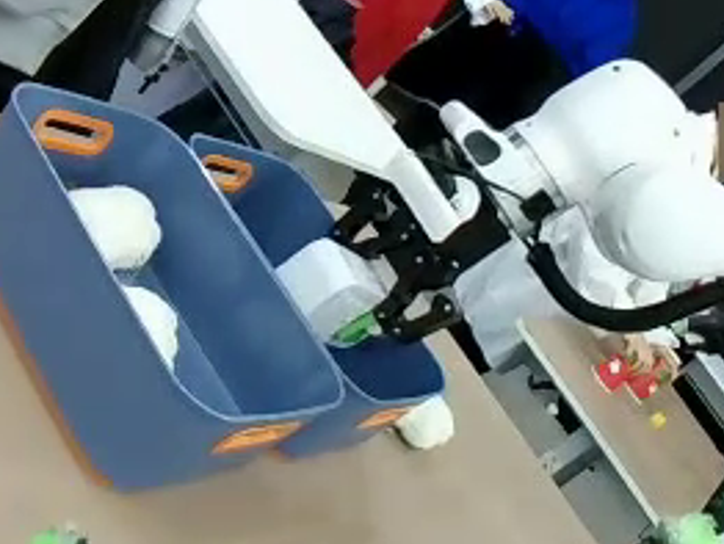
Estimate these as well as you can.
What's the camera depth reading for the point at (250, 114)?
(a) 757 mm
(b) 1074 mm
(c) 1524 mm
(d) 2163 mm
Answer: (c)
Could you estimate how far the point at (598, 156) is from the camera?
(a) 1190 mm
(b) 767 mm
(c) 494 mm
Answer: (b)
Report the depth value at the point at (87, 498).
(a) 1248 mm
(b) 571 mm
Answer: (b)
